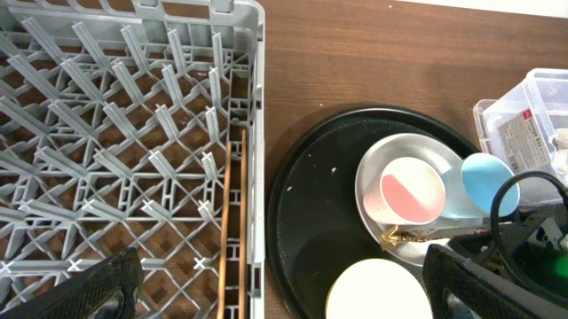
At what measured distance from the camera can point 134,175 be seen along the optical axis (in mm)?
355

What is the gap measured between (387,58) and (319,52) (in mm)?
122

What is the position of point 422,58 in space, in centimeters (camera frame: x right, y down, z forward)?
(24.8, -18.4, 51.7)

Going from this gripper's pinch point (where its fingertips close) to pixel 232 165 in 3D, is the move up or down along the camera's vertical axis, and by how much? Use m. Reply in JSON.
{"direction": "up", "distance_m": 0.027}

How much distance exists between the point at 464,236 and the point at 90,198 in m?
0.43

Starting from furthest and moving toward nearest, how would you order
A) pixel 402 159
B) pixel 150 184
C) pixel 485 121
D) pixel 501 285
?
pixel 485 121 → pixel 150 184 → pixel 402 159 → pixel 501 285

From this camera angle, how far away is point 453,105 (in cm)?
48.9

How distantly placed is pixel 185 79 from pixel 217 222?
216 mm

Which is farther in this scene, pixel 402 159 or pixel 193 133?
pixel 193 133

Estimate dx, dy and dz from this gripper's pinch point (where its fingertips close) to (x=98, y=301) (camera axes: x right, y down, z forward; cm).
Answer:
(-4.8, 0.3, -2.1)

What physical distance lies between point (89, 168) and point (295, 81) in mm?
311

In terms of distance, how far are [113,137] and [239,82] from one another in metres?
0.19

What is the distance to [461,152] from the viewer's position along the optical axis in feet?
1.46

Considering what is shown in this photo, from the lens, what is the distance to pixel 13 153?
1.125 feet

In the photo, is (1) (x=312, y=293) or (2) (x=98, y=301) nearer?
(2) (x=98, y=301)

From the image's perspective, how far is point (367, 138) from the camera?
0.44m

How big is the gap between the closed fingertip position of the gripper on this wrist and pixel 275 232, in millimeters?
277

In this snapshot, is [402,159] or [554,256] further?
[402,159]

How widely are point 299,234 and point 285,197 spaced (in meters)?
0.05

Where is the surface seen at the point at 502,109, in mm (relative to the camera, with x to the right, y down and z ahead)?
(333, -77, 436)

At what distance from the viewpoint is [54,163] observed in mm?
303

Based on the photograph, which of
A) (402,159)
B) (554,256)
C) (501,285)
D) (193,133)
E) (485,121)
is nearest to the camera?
(501,285)

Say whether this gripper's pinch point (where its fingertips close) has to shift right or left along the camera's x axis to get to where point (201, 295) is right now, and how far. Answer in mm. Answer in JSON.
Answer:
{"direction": "left", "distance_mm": 95}

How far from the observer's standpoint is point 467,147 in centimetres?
43.6

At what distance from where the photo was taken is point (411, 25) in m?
0.54

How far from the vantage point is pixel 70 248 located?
322 millimetres

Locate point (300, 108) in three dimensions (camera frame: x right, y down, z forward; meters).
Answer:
(0.024, -0.079, 0.444)
